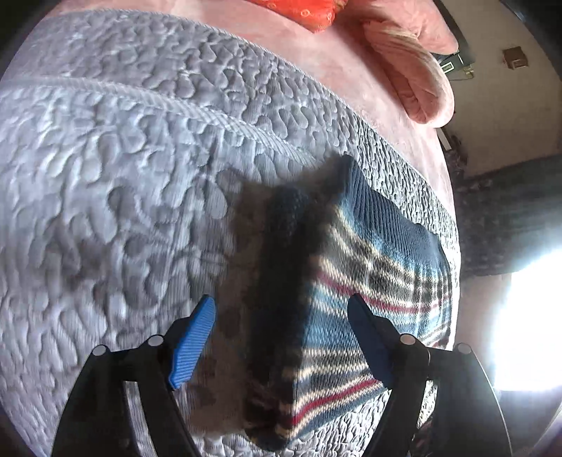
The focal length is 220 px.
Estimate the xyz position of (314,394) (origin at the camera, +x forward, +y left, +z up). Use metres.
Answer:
(0.146, -0.028, -0.131)

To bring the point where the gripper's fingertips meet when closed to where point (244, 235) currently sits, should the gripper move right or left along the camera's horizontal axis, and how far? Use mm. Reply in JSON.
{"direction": "left", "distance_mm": 27}

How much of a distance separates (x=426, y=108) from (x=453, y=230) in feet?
1.467

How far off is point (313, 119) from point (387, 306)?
0.231 m

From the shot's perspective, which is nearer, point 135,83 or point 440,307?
point 135,83

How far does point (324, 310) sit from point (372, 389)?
158mm

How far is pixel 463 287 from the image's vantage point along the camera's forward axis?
167.4 centimetres

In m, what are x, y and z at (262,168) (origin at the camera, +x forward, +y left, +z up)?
(0.176, 0.016, 0.060)

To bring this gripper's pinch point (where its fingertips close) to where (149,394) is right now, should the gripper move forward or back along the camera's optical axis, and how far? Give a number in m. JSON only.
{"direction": "back", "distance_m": 0.086}

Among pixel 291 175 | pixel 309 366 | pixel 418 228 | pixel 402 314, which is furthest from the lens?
pixel 418 228

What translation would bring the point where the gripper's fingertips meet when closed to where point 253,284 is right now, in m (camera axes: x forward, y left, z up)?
(0.029, 0.020, 0.001)

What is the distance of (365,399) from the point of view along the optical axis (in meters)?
0.192

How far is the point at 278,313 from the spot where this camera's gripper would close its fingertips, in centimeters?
2.8

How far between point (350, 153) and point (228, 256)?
0.681 feet

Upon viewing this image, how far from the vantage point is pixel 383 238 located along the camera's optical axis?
227 millimetres

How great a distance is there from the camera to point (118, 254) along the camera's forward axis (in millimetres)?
106

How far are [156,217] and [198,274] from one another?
0.156 ft

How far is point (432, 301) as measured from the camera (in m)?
0.301

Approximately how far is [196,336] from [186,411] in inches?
3.80

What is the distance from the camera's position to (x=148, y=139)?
12.2 centimetres

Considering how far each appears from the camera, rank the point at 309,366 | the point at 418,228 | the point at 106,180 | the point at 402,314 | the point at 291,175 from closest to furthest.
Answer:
the point at 106,180 < the point at 309,366 < the point at 291,175 < the point at 402,314 < the point at 418,228

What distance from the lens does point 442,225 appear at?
1.614 ft

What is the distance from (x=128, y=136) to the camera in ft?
0.369

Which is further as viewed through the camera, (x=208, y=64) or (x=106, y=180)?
(x=208, y=64)

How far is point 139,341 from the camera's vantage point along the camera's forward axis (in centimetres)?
10.6

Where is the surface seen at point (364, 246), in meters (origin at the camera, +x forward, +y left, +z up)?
(0.201, -0.082, -0.007)

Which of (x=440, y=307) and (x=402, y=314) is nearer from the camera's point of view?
(x=402, y=314)
